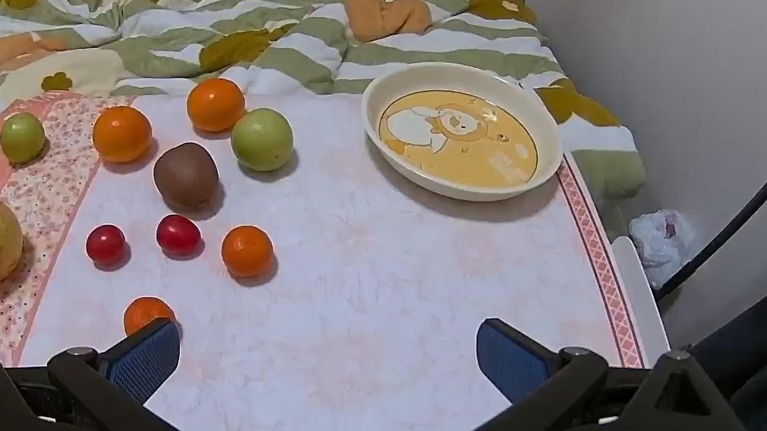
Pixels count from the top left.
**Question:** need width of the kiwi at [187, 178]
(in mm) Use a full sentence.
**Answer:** The real-world width of the kiwi at [187, 178] is close to 52 millimetres.

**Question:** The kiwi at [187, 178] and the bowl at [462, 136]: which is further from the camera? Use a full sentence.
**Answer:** Ranking the kiwi at [187, 178] and the bowl at [462, 136] by depth, the farther comes out as the bowl.

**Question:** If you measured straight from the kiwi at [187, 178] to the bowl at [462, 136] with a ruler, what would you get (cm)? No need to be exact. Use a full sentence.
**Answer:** The actual distance between the kiwi at [187, 178] and the bowl at [462, 136] is close to 27 centimetres.

